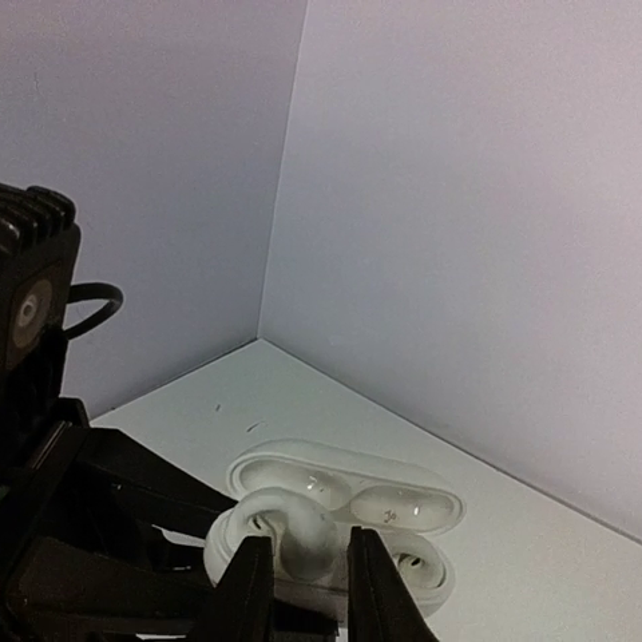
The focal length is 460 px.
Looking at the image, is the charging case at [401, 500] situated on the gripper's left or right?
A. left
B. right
B. right
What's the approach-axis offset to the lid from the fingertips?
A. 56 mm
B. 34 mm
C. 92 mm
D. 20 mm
D. 20 mm
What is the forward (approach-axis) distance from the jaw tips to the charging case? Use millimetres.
20 mm
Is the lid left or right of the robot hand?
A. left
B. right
B. right
